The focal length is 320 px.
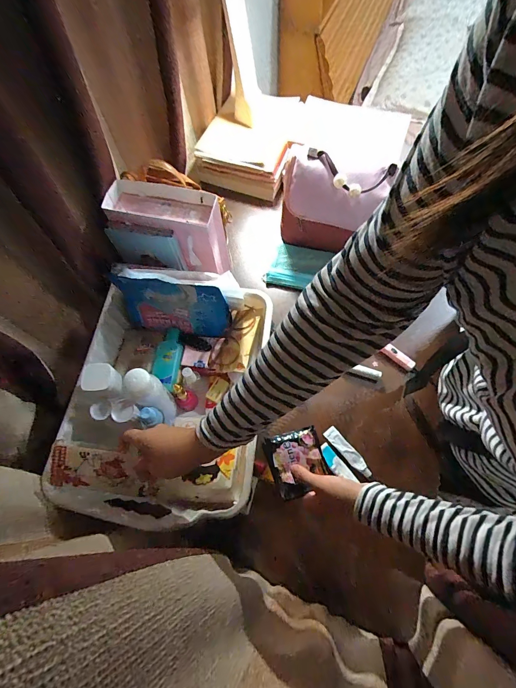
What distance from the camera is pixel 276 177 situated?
777mm

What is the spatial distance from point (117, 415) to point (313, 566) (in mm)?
448

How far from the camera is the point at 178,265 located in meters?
0.617

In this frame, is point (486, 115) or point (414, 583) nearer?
point (486, 115)

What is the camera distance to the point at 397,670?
0.392m

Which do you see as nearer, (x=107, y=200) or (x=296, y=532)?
(x=107, y=200)

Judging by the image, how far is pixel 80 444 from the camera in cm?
41.6

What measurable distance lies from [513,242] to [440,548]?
1.020ft

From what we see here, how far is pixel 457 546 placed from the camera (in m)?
0.328

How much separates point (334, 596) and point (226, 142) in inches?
41.46

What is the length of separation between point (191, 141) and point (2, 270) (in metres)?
0.619

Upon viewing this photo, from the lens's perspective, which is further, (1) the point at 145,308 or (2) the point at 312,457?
(1) the point at 145,308

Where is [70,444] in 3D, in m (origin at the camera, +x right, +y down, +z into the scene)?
(-0.244, 0.131, 0.413)

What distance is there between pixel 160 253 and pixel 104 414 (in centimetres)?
30.7

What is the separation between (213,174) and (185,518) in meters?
0.749

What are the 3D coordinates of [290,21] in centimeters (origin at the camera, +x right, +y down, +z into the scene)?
(9.9, -96.8, 95.4)

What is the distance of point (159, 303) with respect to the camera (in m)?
0.556

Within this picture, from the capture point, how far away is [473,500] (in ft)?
1.738

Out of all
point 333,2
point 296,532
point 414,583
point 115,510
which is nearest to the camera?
point 115,510

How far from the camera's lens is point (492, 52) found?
0.165 meters

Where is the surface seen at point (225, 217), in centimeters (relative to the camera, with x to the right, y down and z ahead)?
(-6.6, -25.8, 64.9)

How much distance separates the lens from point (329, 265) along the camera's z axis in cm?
32.3

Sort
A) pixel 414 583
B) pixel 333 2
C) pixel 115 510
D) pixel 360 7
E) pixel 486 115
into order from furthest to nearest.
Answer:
1. pixel 360 7
2. pixel 333 2
3. pixel 414 583
4. pixel 115 510
5. pixel 486 115
